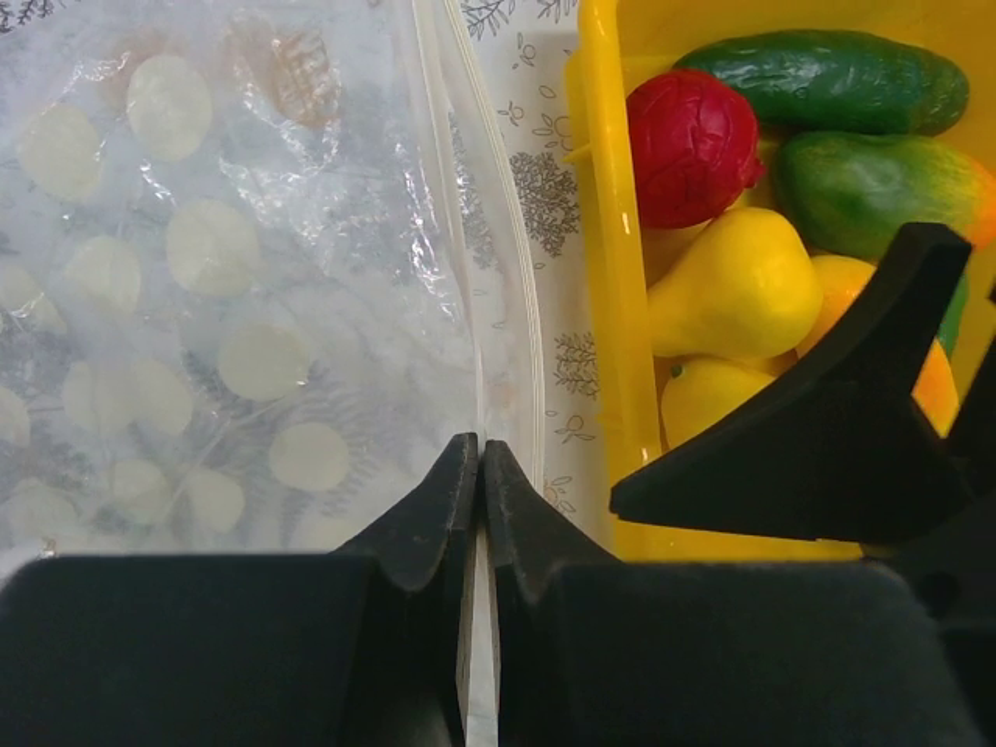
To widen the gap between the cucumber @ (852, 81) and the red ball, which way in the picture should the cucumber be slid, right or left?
right

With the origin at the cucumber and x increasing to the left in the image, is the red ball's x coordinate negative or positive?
positive

